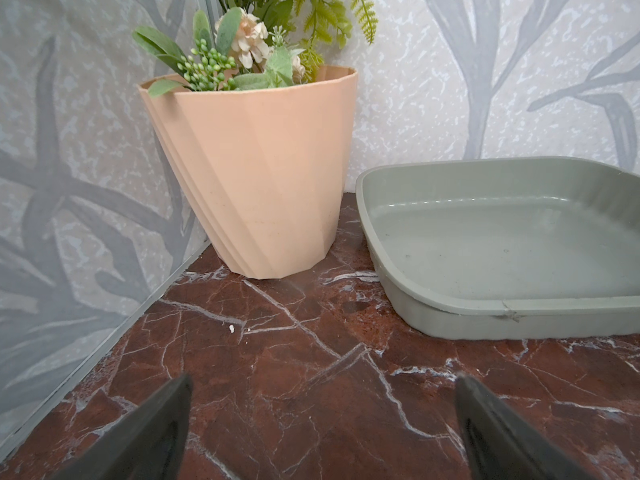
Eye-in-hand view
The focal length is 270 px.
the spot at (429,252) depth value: 0.331 m
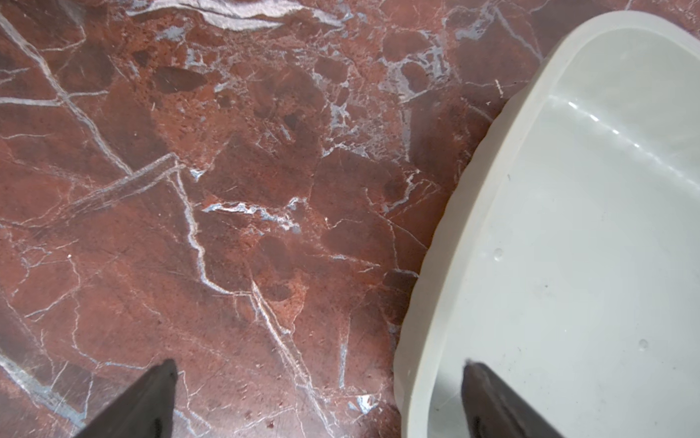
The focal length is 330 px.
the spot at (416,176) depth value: 0.211 m
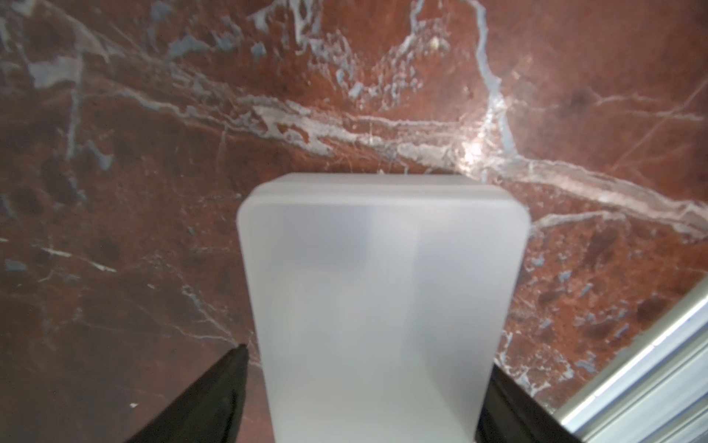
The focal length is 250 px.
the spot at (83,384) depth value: 0.119 m
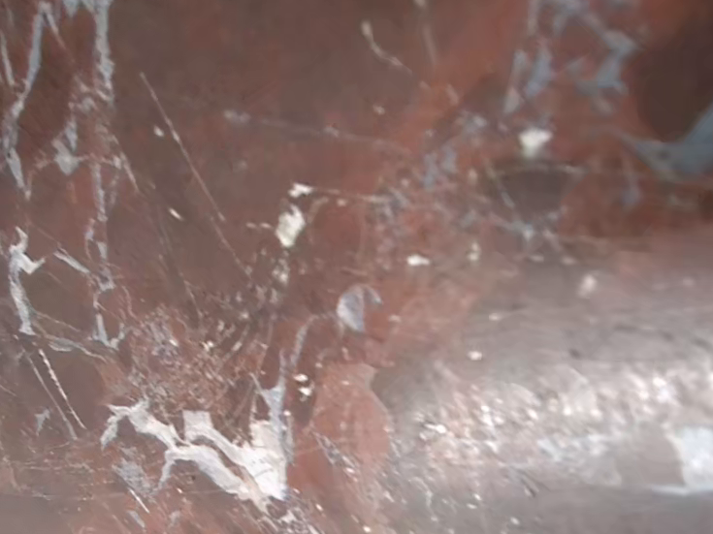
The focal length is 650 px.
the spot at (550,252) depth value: 0.126 m
